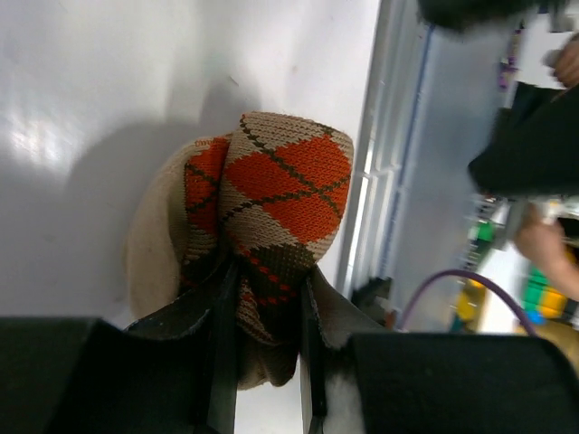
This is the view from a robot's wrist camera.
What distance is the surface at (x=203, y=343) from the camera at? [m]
0.072 m
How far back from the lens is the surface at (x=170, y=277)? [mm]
114 mm
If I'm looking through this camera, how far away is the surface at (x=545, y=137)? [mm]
99 mm
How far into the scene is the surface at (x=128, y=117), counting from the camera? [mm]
113 mm
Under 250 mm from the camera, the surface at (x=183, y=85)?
yes
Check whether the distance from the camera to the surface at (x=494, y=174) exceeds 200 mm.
no
